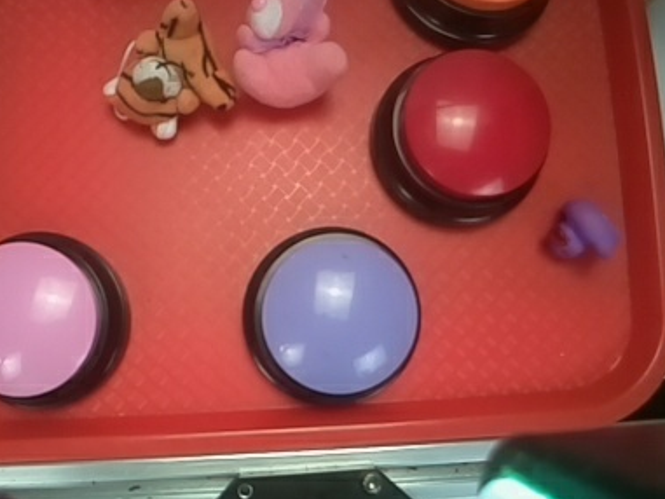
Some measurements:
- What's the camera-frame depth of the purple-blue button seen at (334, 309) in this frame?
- 255 mm
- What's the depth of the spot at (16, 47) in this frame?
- 291 mm
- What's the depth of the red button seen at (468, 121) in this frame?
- 278 mm
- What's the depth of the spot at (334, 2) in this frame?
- 323 mm
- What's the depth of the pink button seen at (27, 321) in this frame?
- 232 mm
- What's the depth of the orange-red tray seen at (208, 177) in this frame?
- 296 mm
